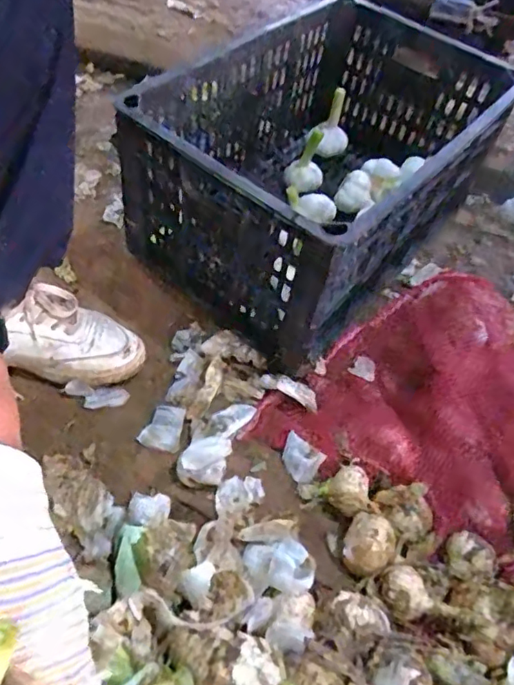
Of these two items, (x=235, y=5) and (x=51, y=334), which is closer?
(x=51, y=334)

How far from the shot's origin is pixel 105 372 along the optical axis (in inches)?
23.07

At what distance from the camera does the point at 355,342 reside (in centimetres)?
67.6

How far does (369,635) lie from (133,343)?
347mm

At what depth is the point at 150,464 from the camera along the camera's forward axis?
54.1 cm

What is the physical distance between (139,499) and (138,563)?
51mm

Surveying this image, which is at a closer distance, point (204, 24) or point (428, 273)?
point (428, 273)

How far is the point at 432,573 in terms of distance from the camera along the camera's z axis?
1.696 ft

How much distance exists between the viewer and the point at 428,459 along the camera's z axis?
565 millimetres

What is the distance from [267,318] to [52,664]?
0.447m

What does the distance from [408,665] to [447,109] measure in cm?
68.2

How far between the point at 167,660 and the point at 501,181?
0.795 meters

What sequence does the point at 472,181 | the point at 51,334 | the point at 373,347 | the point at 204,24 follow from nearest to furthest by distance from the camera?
the point at 51,334, the point at 373,347, the point at 472,181, the point at 204,24

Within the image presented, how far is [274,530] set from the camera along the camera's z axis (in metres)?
0.512

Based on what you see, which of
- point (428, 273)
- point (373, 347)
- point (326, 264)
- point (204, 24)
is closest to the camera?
point (326, 264)

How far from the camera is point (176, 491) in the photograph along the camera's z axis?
1.734 ft

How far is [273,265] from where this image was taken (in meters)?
0.566

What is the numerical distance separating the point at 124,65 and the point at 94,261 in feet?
1.618

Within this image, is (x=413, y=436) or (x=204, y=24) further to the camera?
(x=204, y=24)

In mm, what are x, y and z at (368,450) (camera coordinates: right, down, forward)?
(110, 107, 571)

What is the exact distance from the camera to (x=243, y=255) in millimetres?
589

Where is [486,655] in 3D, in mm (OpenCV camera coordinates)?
(180, 245, 468)

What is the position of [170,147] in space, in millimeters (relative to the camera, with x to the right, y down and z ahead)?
(-87, -196, 540)
